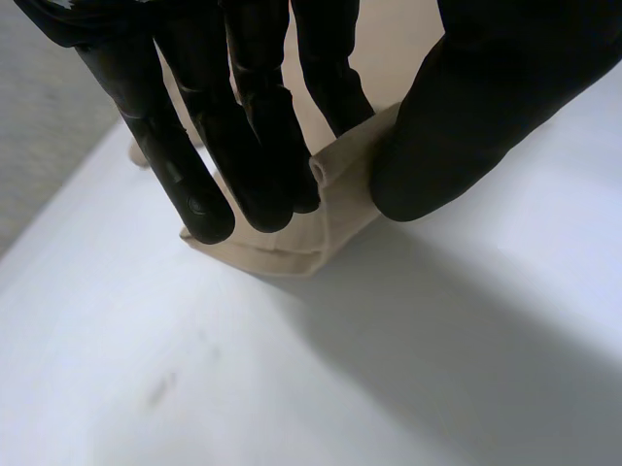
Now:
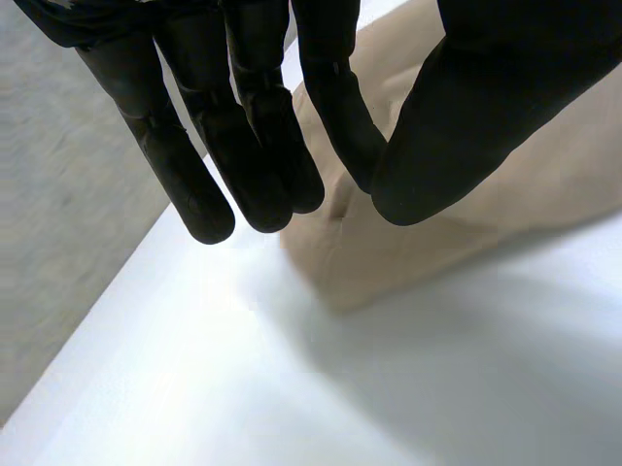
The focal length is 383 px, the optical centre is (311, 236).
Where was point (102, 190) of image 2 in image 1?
[90, 93]
